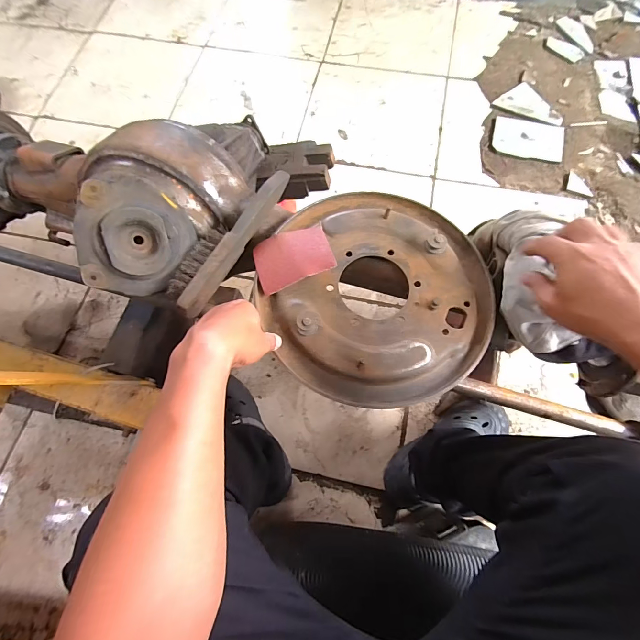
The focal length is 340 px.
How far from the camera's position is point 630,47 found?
42.48 inches

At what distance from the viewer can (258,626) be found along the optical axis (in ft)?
0.90

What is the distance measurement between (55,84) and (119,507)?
4.506 ft

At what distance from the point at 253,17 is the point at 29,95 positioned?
0.76 meters

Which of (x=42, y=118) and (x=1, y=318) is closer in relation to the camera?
(x=1, y=318)

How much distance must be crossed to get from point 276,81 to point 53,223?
0.81 metres

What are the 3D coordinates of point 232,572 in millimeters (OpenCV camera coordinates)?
(-72, 206, 280)

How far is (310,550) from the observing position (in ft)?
1.56

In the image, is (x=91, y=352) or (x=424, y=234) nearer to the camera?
(x=424, y=234)

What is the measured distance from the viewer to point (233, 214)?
48.2 cm

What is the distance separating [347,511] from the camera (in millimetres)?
672

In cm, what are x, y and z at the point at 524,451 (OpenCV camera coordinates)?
(22.8, 14.6, 38.1)

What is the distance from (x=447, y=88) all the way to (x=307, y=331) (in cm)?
103.2

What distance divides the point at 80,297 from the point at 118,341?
324 millimetres

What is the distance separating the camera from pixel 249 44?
1.13 meters

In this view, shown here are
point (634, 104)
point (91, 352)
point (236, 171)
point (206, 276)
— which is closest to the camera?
point (206, 276)

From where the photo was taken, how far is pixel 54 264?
0.48 m

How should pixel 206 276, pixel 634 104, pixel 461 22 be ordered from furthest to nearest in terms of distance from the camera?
1. pixel 461 22
2. pixel 634 104
3. pixel 206 276

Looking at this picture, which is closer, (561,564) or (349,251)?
(561,564)

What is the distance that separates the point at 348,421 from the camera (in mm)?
734

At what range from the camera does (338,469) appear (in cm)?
70.1

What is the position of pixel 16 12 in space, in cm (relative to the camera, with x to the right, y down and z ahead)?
(-103.5, -105.0, 117.0)

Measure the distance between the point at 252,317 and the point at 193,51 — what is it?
116.9 cm
